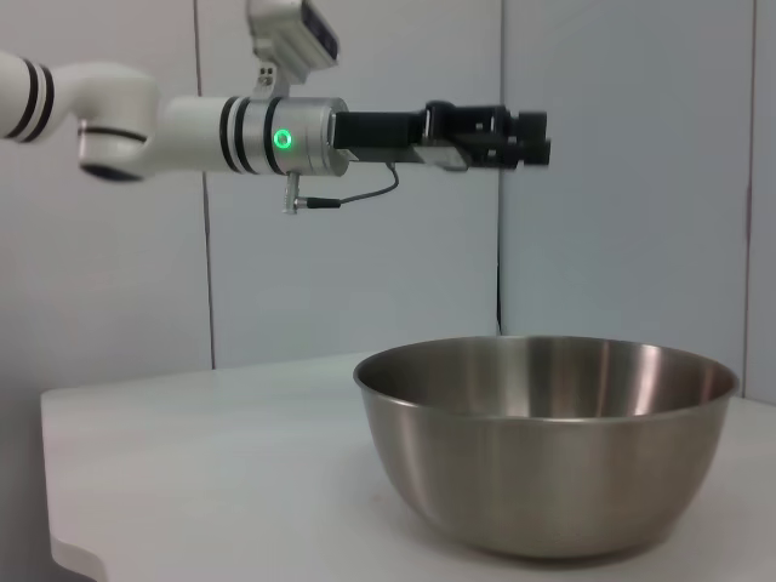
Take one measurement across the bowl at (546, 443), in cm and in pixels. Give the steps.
True size ≈ 18.0 cm
Edges: (377, 448), (715, 448)
Size in pixels = 715 - 377 = 338 px
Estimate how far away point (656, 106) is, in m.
0.770
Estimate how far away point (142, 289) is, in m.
0.826
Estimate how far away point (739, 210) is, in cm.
69.4
